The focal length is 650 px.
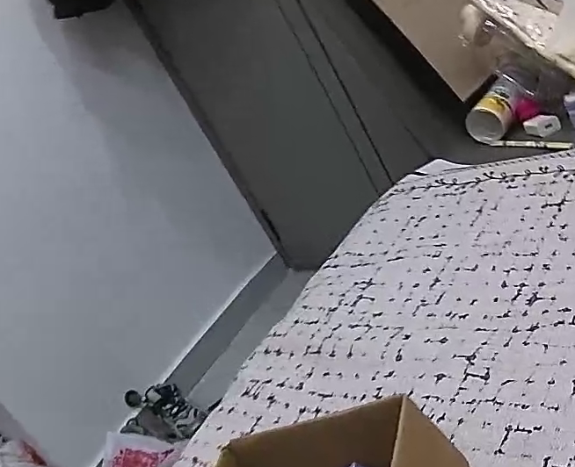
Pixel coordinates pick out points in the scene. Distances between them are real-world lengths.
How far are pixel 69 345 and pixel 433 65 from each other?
1036mm

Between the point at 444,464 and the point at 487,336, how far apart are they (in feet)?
0.61

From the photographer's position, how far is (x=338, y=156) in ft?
5.30

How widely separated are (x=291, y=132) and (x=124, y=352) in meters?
0.68

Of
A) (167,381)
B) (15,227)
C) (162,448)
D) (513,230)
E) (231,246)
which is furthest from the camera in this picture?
(231,246)

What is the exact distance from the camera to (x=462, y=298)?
58.5cm

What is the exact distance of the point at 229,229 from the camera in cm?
185.2

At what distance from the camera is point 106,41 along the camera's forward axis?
5.346 ft

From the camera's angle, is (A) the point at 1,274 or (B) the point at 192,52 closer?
(A) the point at 1,274

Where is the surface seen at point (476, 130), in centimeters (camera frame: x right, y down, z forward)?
(27.8, -16.2, 95.9)

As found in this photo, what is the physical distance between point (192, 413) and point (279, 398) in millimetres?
877

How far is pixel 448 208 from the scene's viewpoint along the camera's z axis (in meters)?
0.75

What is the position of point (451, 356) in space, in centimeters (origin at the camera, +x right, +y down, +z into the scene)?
(13.3, 9.9, 51.8)

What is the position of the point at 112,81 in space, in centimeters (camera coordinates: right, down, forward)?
(-45.1, -40.3, 163.5)

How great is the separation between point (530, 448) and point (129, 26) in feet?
5.19

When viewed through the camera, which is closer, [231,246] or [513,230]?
[513,230]

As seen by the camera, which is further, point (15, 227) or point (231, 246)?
point (231, 246)

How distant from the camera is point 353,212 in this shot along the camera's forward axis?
5.575ft

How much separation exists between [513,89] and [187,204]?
1020 millimetres

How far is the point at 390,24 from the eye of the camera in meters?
0.93

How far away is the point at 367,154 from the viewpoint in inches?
61.43

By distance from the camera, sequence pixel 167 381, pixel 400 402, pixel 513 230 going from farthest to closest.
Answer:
pixel 167 381
pixel 513 230
pixel 400 402

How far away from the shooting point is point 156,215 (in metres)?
1.69
